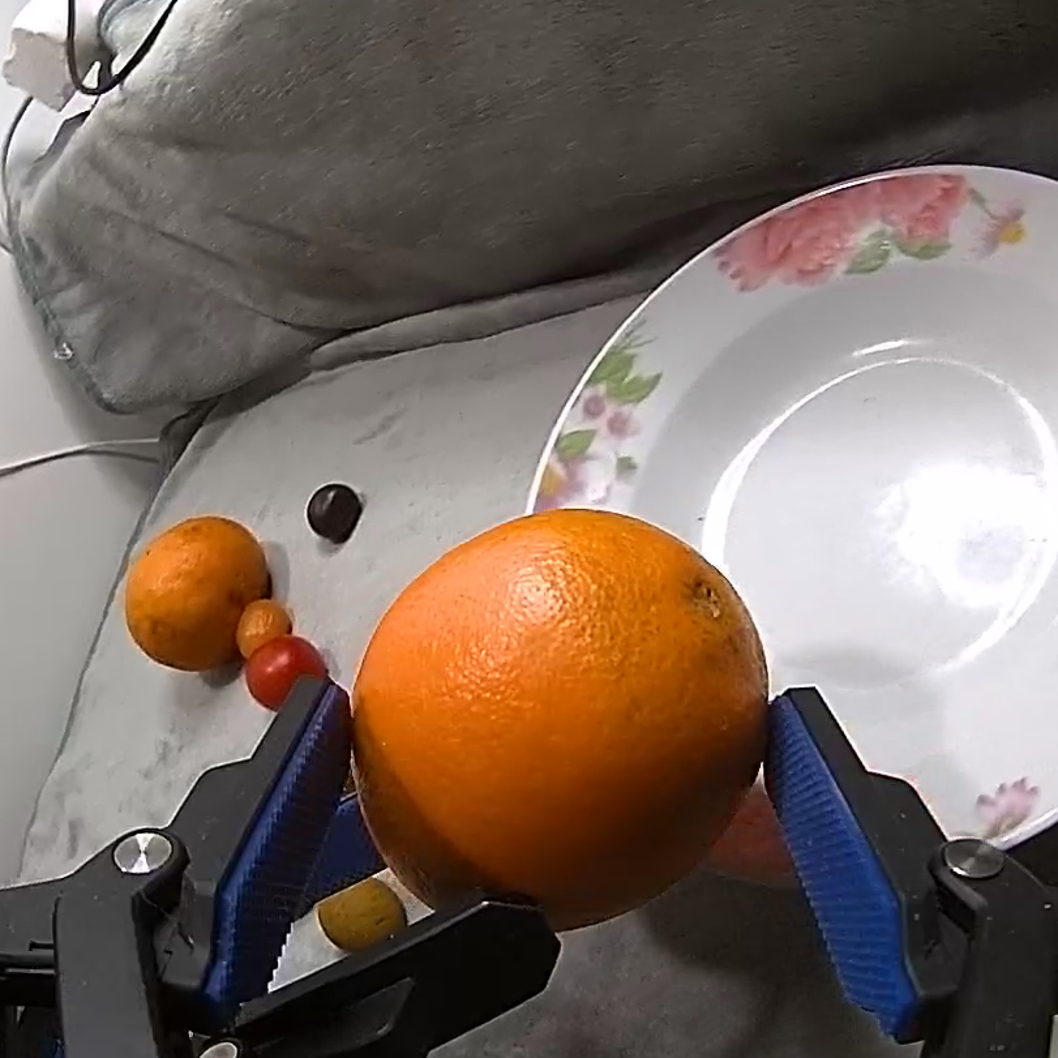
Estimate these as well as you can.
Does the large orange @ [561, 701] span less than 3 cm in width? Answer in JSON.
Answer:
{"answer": false}
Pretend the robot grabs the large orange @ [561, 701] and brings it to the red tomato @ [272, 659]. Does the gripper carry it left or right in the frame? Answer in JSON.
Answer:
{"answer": "left"}
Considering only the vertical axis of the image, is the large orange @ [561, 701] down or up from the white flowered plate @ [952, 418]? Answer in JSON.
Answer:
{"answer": "down"}
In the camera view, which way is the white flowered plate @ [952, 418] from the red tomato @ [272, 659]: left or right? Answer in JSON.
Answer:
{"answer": "right"}
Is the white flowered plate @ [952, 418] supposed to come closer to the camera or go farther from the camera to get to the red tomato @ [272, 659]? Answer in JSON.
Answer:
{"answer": "farther"}
